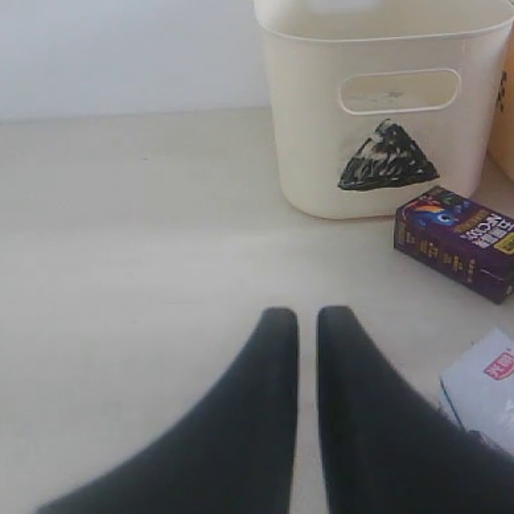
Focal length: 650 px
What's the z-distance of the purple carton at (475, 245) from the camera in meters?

0.399

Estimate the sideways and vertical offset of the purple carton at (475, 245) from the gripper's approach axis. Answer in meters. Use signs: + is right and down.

0.100, 0.092

